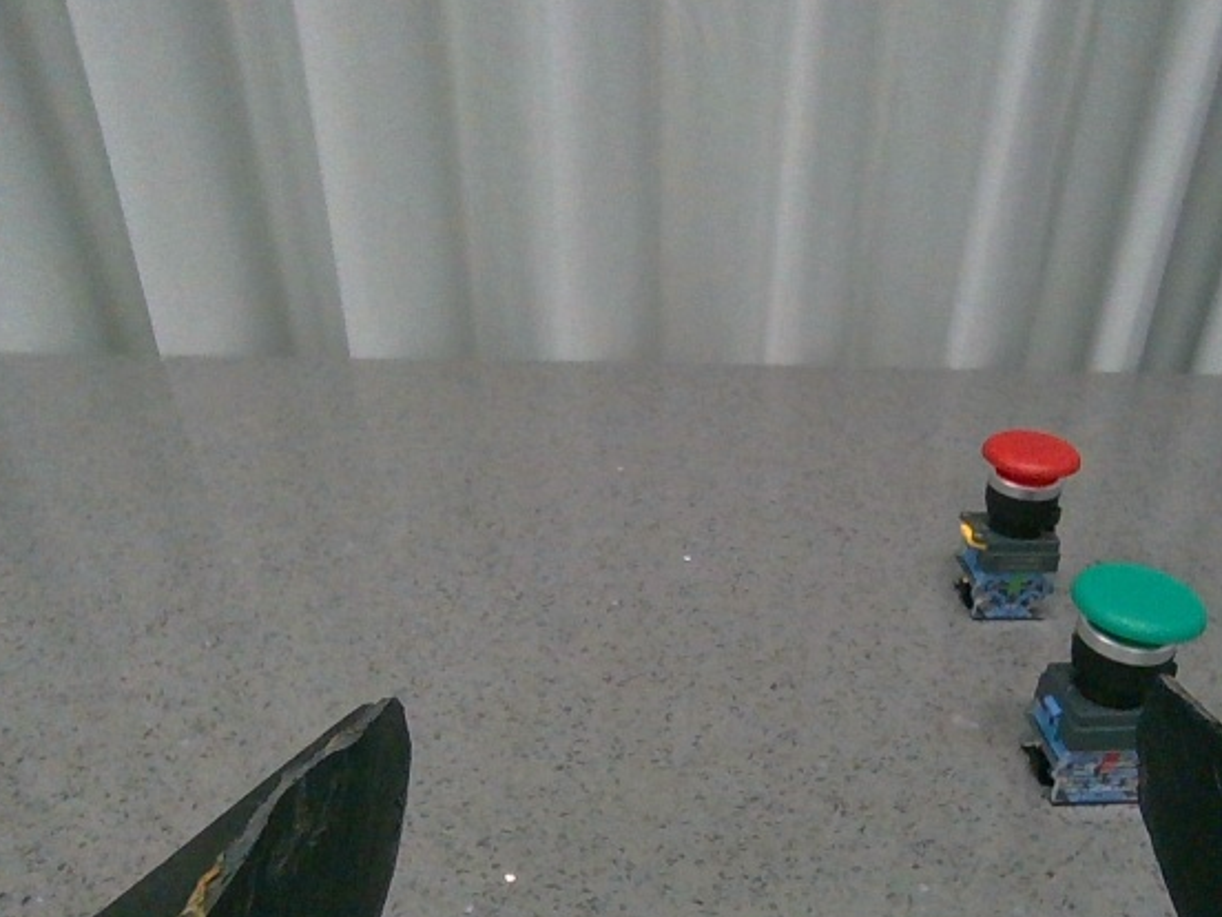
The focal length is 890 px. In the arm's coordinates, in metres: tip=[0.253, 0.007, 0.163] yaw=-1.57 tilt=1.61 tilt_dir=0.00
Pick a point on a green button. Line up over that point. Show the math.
Green button: at (1110, 681)
Going straight down, the gripper lands: below the image
Offset right in the image ≈ 0.130 m
Offset up in the image ≈ 0.144 m
Image right, in the arm's axes = (cos(yaw), sin(yaw)) = (cos(-1.57), sin(-1.57)) = (0.001, -1.000)
Image up, in the arm's axes = (-sin(yaw), cos(yaw)) = (1.000, 0.001)
Move = offset right × image right + offset up × image up = 0.130 × (0.001, -1.000) + 0.144 × (1.000, 0.001) = (0.144, -0.130) m
Goal = tip + move = (0.253, 0.007) + (0.144, -0.130) = (0.397, -0.123) m
Length of the move = √(0.144² + (-0.130)²) = 0.194 m
Lined up before the move (within 0.02 m)? 0.194 ≥ 0.02, so no
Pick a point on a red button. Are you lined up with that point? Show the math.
Red button: at (1017, 523)
Going straight down, the gripper lands: below the image
Offset right in the image ≈ 0.137 m
Offset up in the image ≈ 0.250 m
Image right, in the arm's axes = (cos(yaw), sin(yaw)) = (cos(-1.57), sin(-1.57)) = (0.001, -1.000)
Image up, in the arm's axes = (-sin(yaw), cos(yaw)) = (1.000, 0.001)
Move = offset right × image right + offset up × image up = 0.137 × (0.001, -1.000) + 0.250 × (1.000, 0.001) = (0.250, -0.137) m
Goal = tip + move = (0.253, 0.007) + (0.250, -0.137) = (0.503, -0.130) m
Length of the move = √(0.250² + (-0.137)²) = 0.285 m
Lined up (within 0.02 m)? 0.285 ≥ 0.02, so no
